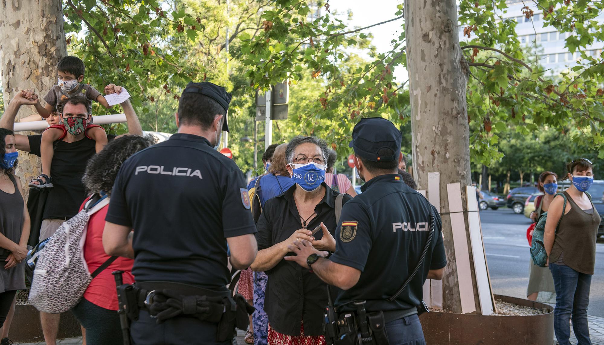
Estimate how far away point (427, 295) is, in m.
5.969
